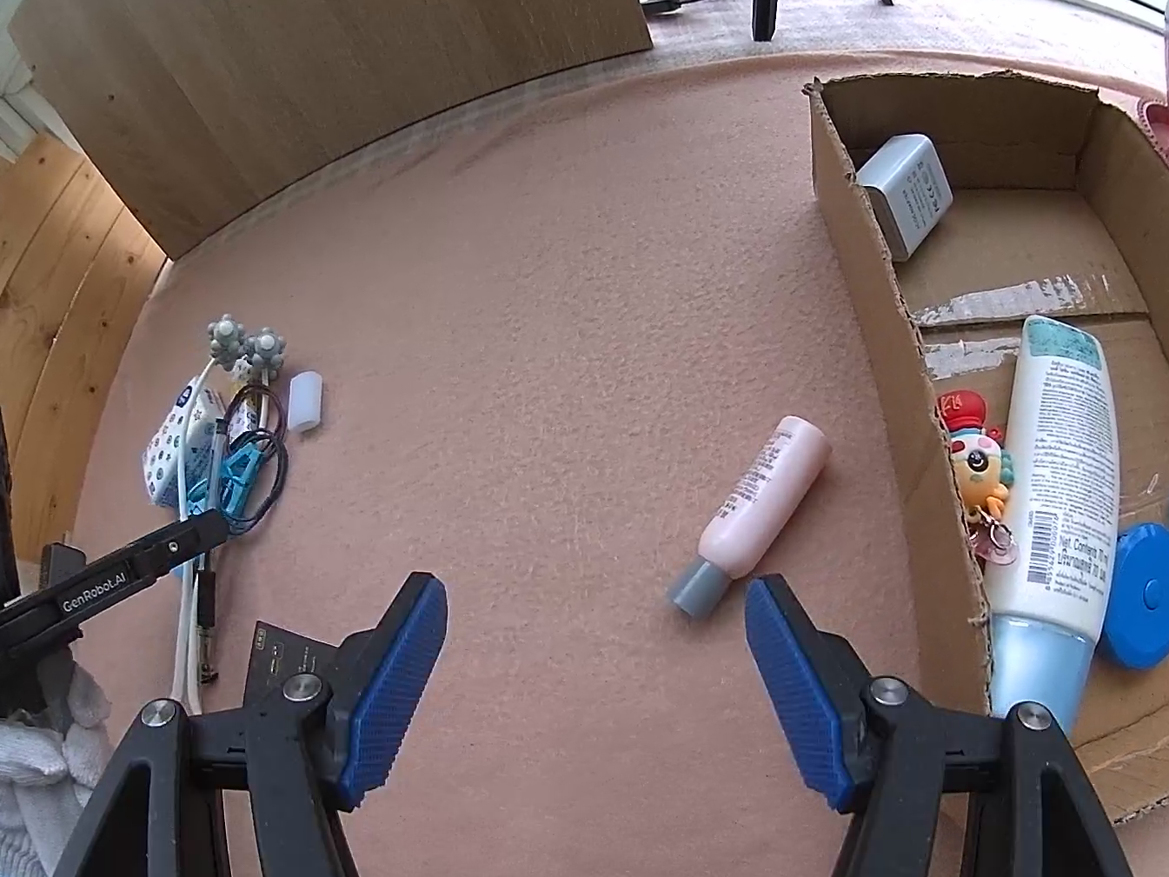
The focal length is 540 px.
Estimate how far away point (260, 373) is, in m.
0.272
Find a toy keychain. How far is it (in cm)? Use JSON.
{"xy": [978, 465], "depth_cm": 12.9}
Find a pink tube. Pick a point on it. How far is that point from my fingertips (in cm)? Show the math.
Where the fingertips would meet: at (597, 589), depth ~ 12.9 cm
Pink tube: at (760, 500), depth ~ 15.8 cm
Forward = object depth - fingertip depth = 15.8 - 12.9 = 2.9 cm
Right of the fingertips ~ 5.0 cm
Down from the fingertips ~ -1.9 cm
Total distance = sqrt(forward**2 + right**2 + down**2) = sqrt(2.9**2 + 5.0**2 + (-1.9)**2) = 6.1 cm
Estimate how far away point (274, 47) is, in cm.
28.1
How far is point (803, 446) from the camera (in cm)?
16.0
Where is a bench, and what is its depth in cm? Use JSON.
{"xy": [547, 274], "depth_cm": 24.5}
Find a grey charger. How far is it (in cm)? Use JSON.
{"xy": [908, 191], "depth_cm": 16.1}
